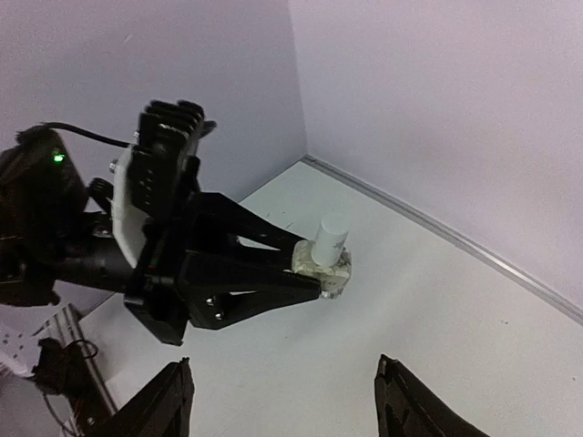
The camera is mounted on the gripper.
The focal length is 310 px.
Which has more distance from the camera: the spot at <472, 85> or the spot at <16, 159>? spot at <472, 85>
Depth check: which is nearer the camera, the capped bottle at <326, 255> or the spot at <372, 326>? capped bottle at <326, 255>
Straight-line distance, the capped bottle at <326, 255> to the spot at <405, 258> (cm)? 48.5
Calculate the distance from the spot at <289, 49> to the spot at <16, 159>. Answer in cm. 66.9
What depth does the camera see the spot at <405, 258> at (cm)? 59.8
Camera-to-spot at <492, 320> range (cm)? 46.8
